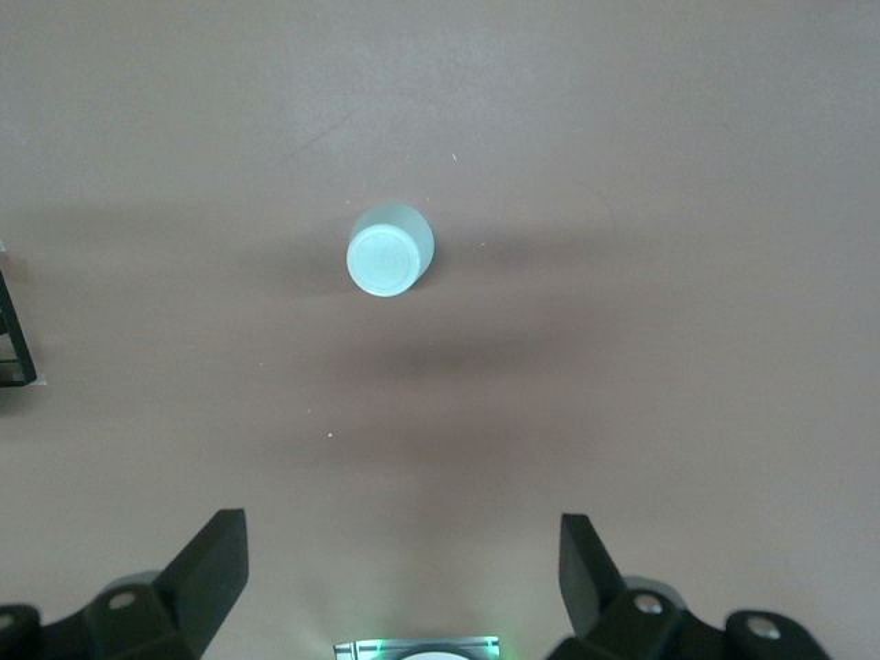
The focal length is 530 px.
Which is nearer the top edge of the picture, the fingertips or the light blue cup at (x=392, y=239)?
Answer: The light blue cup at (x=392, y=239).
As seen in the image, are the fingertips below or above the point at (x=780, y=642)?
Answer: Above.
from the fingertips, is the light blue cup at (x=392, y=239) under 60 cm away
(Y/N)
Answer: Y.
